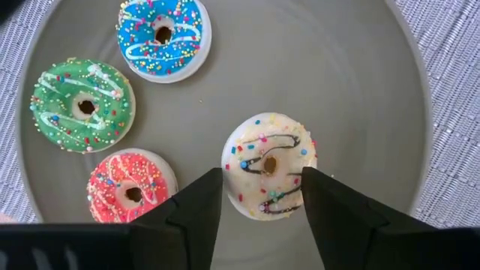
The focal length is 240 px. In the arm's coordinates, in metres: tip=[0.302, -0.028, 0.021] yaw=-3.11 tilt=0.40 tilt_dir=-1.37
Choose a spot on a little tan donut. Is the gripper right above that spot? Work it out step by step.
Little tan donut: at (268, 149)
Where the gripper would land: (264, 180)
Offset right in the image ~ 0.001 m
Offset up in the image ~ 0.014 m
Image right, in the arm's axes = (cos(yaw), sin(yaw)) = (cos(-3.11), sin(-3.11)) = (-1.000, -0.032)
Image up, in the arm's axes = (-sin(yaw), cos(yaw)) = (0.032, -1.000)
Move = offset right * image right + offset up * image up = 0.001 * (-1.000, -0.032) + 0.014 * (0.032, -1.000) = (-0.001, -0.014) m
New position = tip + move = (0.302, -0.028) + (-0.001, -0.014) = (0.301, -0.042) m
Length of the move = sqrt((-0.001)**2 + (-0.014)**2) = 0.014 m
Lined up (within 0.02 m)? 0.014 < 0.02, so yes
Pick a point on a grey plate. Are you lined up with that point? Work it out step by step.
Grey plate: at (312, 60)
Where the gripper would land: (264, 180)
Offset right in the image ~ 0.026 m
Offset up in the image ~ 0.061 m
Image right, in the arm's axes = (cos(yaw), sin(yaw)) = (cos(-3.11), sin(-3.11)) = (-1.000, -0.032)
Image up, in the arm's axes = (-sin(yaw), cos(yaw)) = (0.032, -1.000)
Move = offset right * image right + offset up * image up = 0.026 * (-1.000, -0.032) + 0.061 * (0.032, -1.000) = (-0.024, -0.062) m
New position = tip + move = (0.302, -0.028) + (-0.024, -0.062) = (0.278, -0.090) m
Length of the move = sqrt((-0.024)**2 + (-0.062)**2) = 0.066 m
Lined up (within 0.02 m)? 0.066 >= 0.02, so no
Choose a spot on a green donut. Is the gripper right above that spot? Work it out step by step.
Green donut: at (82, 105)
Where the gripper would land: (264, 180)
Offset right in the image ~ -0.096 m
Offset up in the image ~ 0.038 m
Image right, in the arm's axes = (cos(yaw), sin(yaw)) = (cos(-3.11), sin(-3.11)) = (-1.000, -0.032)
Image up, in the arm's axes = (-sin(yaw), cos(yaw)) = (0.032, -1.000)
Move = offset right * image right + offset up * image up = -0.096 * (-1.000, -0.032) + 0.038 * (0.032, -1.000) = (0.097, -0.035) m
New position = tip + move = (0.302, -0.028) + (0.097, -0.035) = (0.399, -0.063) m
Length of the move = sqrt(0.097**2 + (-0.035)**2) = 0.103 m
Lined up (within 0.02 m)? 0.103 >= 0.02, so no
